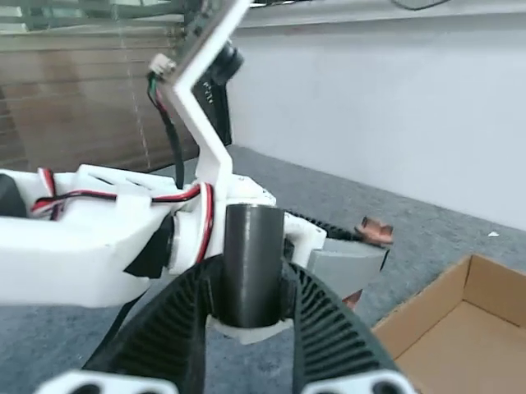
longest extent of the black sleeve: 0.037 m.
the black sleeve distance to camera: 0.113 m.
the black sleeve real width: 0.018 m.
